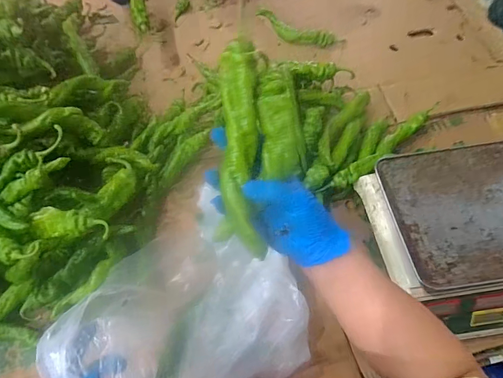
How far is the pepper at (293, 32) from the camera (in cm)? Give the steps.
Opposite edges: (257, 12), (339, 42)
Physical span ≈ 22.4 cm
Apparent span = sqrt((339 - 257)^2 + (42 - 12)^2) = 87 px
Focal length ≈ 340 px
Depth = focal length * physical span / apparent span = 340 * 22.4 / 87 = 87.5 cm
